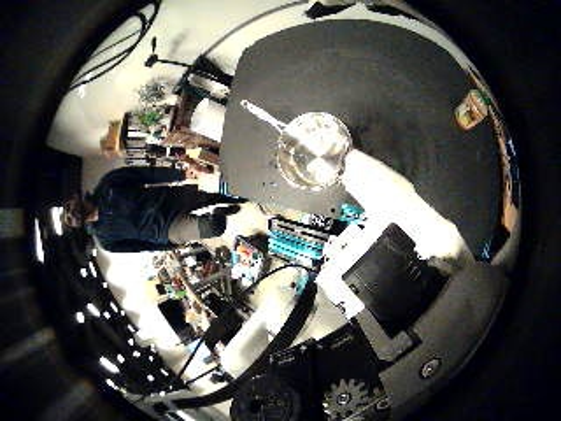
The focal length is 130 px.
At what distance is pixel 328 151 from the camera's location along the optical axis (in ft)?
1.036

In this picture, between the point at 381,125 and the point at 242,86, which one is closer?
the point at 381,125

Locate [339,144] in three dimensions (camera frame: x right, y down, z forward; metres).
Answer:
(0.151, -0.153, 0.289)

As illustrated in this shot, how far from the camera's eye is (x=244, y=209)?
66.59 inches

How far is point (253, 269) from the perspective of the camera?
126.0 centimetres

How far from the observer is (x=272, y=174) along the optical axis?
0.430m

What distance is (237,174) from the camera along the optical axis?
51.8cm

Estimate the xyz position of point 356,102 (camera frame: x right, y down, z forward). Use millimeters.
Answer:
(212, -280, 261)

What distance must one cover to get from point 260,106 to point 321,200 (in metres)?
0.415

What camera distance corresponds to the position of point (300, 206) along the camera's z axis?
39.0 cm

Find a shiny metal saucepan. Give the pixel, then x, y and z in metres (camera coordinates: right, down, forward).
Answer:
(312, 149), at (0.096, -0.155, 0.336)

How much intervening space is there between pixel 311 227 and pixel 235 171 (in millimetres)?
368

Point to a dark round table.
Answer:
(395, 88)

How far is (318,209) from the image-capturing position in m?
0.362

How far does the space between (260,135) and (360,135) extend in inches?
12.73

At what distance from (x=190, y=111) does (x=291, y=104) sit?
1115mm

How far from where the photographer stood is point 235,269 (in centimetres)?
132.7
